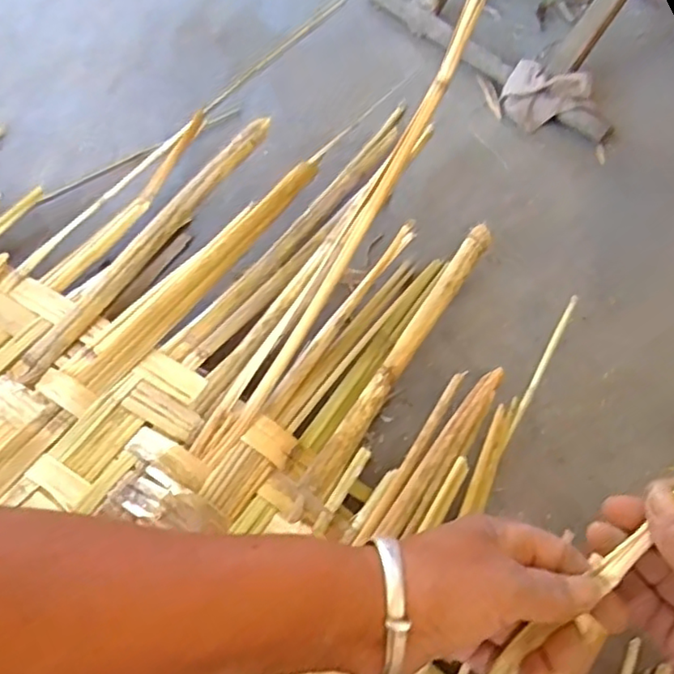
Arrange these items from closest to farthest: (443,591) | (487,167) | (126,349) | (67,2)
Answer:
(443,591) → (126,349) → (487,167) → (67,2)

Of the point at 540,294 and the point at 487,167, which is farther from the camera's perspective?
the point at 487,167

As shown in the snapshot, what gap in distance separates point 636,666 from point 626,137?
487mm

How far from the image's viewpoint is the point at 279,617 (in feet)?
0.818

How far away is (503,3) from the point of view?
73.5 cm

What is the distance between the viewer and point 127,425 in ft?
1.408

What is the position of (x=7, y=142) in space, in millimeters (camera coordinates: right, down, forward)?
(-311, -184, 599)

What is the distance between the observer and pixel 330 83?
673 mm

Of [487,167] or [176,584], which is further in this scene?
[487,167]

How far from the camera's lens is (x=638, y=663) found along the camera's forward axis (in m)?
0.413

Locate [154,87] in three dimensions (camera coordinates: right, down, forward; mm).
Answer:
(-188, -257, 651)

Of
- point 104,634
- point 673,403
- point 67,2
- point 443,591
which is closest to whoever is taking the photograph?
point 104,634

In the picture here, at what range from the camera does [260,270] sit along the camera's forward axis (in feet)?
1.679

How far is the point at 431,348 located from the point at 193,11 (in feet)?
1.583

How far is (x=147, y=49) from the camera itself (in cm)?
67.3

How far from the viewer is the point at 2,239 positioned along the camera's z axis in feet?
1.749

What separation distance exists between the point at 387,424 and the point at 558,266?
0.714 ft

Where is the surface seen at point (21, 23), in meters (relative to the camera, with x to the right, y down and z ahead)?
(-0.340, -0.337, 0.682)

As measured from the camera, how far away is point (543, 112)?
62.6 centimetres

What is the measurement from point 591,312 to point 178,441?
1.161 ft

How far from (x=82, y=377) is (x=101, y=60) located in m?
0.389

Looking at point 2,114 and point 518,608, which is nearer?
point 518,608

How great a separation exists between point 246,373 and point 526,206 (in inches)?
12.57
